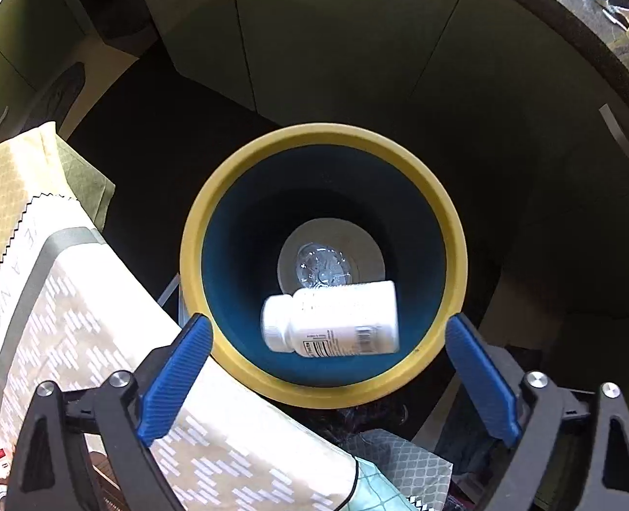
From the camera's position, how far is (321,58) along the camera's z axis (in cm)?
52.0

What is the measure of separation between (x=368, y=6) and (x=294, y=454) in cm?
55.9

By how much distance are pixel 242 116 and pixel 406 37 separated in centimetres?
78.0

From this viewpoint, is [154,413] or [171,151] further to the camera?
[171,151]

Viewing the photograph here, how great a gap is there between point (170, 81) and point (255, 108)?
50.4 cm

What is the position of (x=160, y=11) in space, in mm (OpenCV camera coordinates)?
(-497, -742, 602)

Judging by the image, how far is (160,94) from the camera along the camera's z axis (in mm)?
1022

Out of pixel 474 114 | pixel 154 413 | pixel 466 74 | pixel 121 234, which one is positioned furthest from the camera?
pixel 121 234

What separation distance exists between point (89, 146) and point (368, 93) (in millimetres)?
1220

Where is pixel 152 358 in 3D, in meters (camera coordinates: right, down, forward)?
(-0.054, 0.035, 0.086)

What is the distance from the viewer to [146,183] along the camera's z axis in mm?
962

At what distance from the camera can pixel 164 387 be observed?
79 millimetres

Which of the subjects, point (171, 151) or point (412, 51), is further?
point (171, 151)

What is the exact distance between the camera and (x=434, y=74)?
0.40 meters

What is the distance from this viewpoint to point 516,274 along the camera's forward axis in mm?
806

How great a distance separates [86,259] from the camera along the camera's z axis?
0.19 meters

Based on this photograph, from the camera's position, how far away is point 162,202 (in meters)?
0.95
